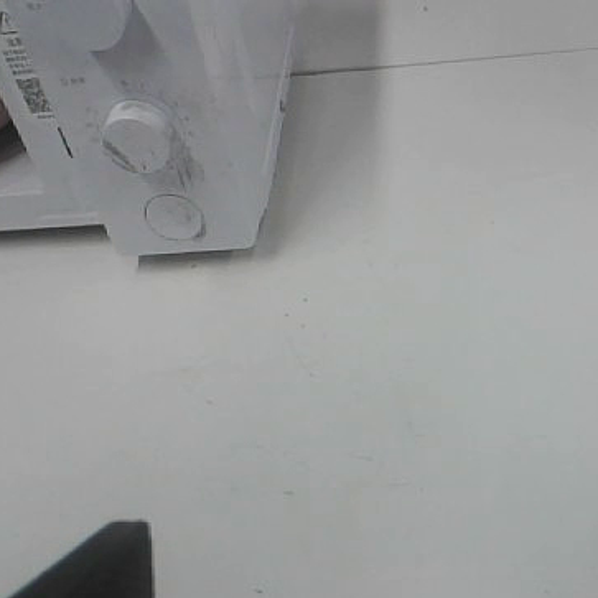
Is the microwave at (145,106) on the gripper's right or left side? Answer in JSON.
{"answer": "left"}
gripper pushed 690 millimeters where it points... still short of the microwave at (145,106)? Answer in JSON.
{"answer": false}
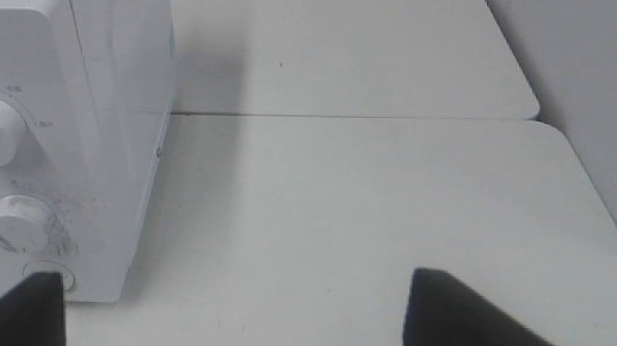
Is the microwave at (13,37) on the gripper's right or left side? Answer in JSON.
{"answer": "left"}
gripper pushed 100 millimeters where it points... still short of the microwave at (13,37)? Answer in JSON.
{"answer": true}
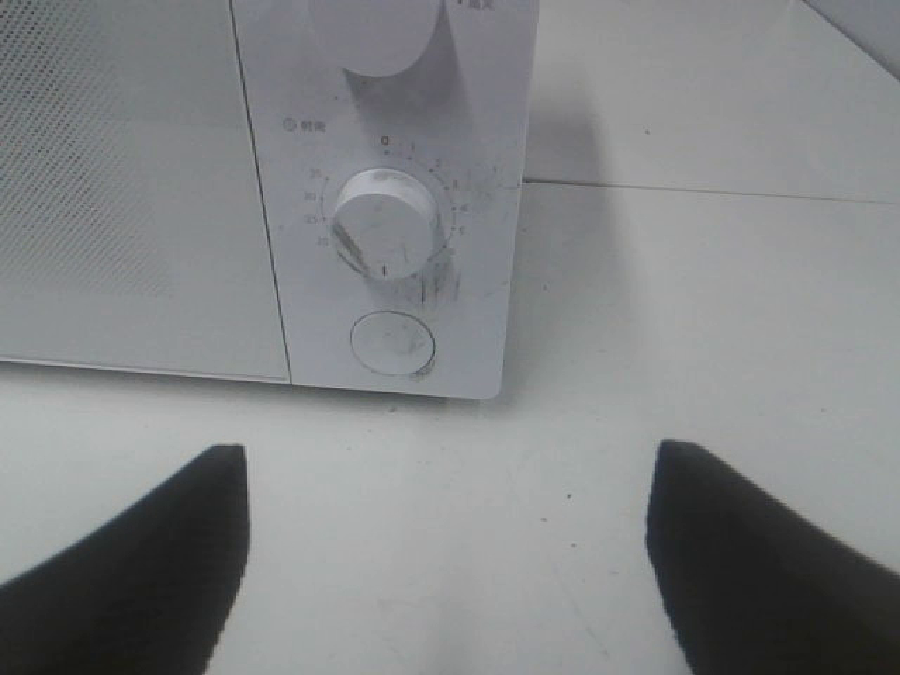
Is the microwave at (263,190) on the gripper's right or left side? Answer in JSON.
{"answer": "left"}
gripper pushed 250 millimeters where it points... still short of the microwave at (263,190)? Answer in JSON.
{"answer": false}
